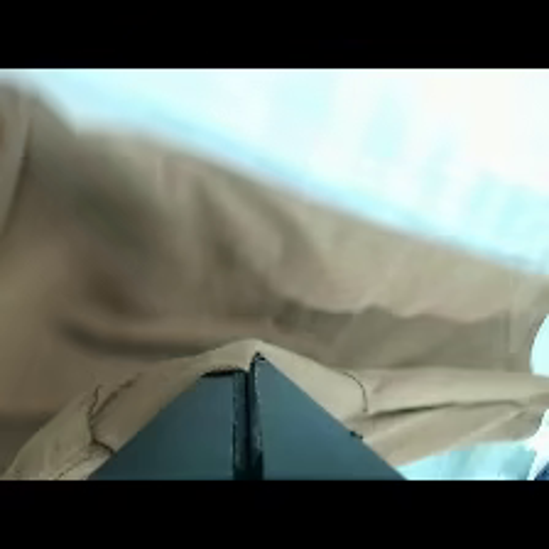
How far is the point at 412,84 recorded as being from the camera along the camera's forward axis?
350mm

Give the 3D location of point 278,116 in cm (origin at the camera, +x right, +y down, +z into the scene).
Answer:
(1.1, -8.0, 28.2)

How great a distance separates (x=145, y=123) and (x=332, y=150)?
0.120 metres

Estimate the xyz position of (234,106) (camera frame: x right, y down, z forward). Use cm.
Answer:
(-1.0, -7.9, 26.1)

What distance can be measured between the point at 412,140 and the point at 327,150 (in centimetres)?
8.3

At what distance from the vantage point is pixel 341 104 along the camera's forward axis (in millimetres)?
311

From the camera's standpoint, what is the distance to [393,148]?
356 mm

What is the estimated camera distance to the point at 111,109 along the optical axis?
221 millimetres

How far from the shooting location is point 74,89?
8.23 inches

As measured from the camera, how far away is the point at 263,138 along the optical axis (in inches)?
11.02

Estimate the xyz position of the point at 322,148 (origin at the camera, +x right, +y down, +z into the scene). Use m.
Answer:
(0.035, -0.072, 0.311)

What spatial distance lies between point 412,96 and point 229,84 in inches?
5.82

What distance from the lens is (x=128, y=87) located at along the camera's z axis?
223 millimetres

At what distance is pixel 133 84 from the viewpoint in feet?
0.734

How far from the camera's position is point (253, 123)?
27.2cm
